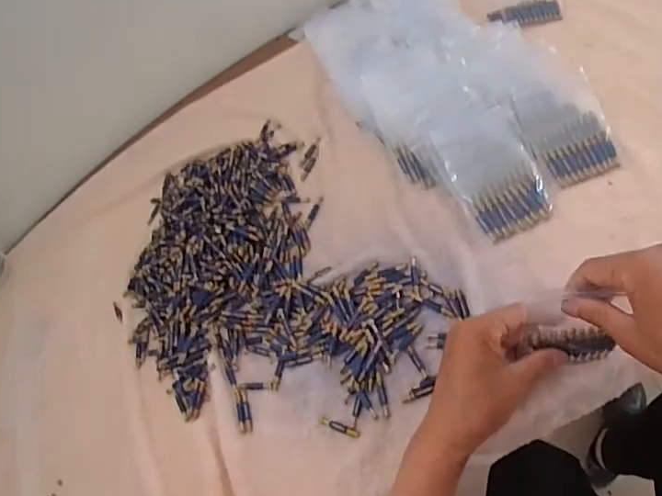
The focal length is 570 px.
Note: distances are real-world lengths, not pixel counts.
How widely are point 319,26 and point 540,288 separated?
0.480 m

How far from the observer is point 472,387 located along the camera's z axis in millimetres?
352

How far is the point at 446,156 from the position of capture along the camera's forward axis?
1.662 feet

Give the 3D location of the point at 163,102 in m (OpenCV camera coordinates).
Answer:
(-0.319, -0.260, 0.977)

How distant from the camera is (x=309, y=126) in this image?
0.685 metres

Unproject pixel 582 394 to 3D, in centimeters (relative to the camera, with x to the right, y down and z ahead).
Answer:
(19.4, 11.5, 39.9)

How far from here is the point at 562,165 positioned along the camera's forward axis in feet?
1.607

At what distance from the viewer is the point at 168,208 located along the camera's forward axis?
0.736 meters

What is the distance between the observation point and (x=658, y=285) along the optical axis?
0.910 feet

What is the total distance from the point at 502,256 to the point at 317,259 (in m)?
0.187

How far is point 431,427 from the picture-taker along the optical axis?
1.167 ft

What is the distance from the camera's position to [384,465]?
429 mm

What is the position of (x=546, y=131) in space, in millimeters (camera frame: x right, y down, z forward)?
(200, -116, 507)

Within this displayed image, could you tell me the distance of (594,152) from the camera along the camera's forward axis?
0.482 m
